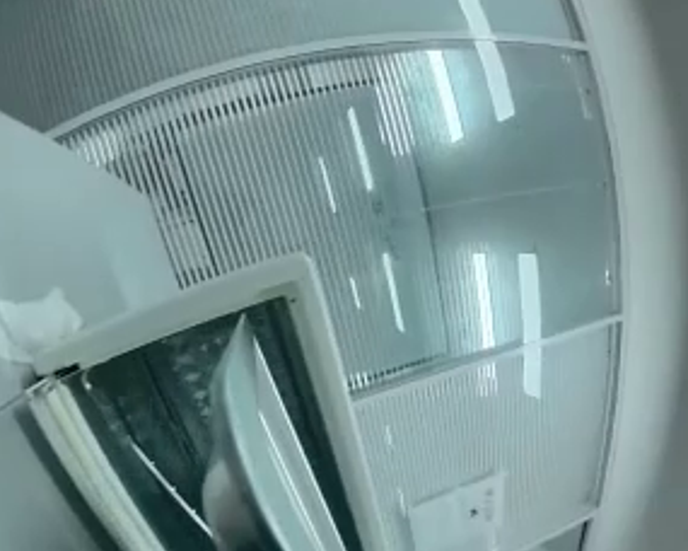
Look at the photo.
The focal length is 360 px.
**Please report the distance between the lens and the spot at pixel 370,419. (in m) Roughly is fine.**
1.17 meters

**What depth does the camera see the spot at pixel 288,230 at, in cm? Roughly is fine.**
111 centimeters

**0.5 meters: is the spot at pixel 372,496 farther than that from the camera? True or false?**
False

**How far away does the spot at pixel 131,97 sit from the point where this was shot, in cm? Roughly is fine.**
100 centimeters

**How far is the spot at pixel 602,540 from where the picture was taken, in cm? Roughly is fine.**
153 centimeters

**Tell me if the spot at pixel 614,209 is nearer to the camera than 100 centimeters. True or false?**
False

